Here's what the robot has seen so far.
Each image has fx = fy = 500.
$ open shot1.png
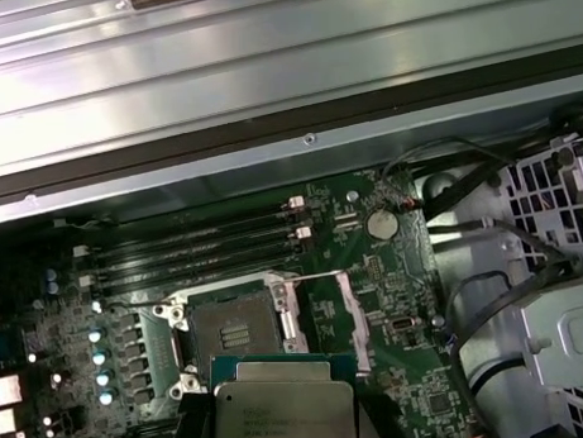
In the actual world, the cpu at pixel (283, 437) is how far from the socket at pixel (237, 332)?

Approx. 19.5 cm.

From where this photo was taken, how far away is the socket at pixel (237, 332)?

Approx. 33.6 cm.

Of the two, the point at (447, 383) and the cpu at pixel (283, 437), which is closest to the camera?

The cpu at pixel (283, 437).

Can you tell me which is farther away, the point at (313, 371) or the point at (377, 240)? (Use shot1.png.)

The point at (377, 240).

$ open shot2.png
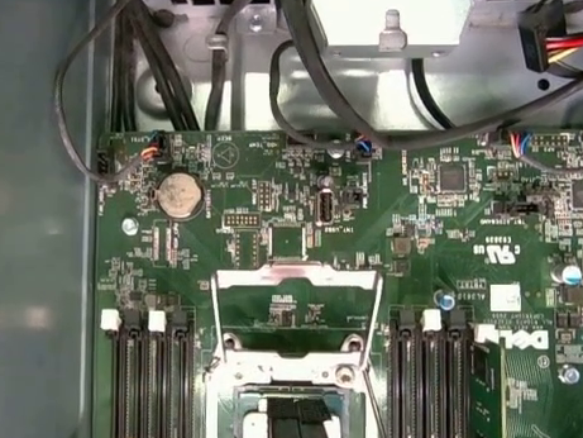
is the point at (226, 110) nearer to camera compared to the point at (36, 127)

No.

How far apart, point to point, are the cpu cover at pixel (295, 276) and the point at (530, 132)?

Approx. 11.5 cm.

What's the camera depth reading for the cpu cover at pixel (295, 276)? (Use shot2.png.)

Approx. 22.4 cm.

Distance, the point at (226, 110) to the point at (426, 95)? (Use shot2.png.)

Approx. 9.5 cm.

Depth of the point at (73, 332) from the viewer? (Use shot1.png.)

Approx. 33.2 cm.

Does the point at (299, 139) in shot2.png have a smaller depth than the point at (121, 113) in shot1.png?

Yes.

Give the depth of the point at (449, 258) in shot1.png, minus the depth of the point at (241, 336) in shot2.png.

13.7 cm.

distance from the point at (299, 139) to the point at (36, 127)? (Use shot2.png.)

Approx. 10.7 cm.

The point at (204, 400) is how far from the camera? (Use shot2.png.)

Approx. 22.4 cm.

